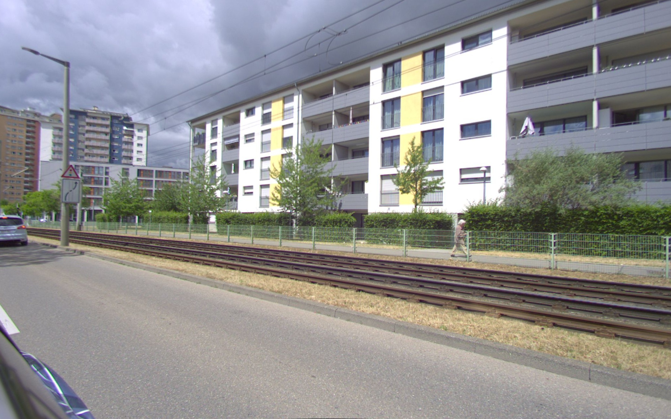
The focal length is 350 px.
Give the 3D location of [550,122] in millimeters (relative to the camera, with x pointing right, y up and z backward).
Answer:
(13284, 5061, -21048)

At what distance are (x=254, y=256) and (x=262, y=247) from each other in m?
3.93

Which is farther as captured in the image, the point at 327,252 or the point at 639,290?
the point at 327,252

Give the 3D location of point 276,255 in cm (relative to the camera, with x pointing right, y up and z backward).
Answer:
(-220, -187, -1431)

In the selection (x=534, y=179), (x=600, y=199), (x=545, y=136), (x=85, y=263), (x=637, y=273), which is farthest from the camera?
(x=545, y=136)

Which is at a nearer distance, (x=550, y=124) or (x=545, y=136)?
(x=545, y=136)

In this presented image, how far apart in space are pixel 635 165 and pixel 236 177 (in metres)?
33.4

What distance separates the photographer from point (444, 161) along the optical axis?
22.6 metres

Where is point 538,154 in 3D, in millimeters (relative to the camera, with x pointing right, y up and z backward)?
(9454, 2370, -15829)

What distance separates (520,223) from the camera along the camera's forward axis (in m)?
15.9

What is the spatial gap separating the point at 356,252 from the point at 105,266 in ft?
30.3

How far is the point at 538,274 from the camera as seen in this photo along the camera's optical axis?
943cm

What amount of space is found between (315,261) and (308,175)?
13.9 metres

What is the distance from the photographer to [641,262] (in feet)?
36.5

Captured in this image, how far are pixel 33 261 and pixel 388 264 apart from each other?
39.6 ft

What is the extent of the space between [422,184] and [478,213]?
381 centimetres

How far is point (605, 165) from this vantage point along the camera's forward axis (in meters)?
14.2

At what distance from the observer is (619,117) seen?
20805mm

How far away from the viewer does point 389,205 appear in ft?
82.9

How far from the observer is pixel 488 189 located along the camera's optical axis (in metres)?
20.8

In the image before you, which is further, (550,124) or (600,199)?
(550,124)

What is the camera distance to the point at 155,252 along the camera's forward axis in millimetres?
15052

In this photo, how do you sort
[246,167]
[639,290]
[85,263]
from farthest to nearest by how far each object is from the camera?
[246,167], [85,263], [639,290]
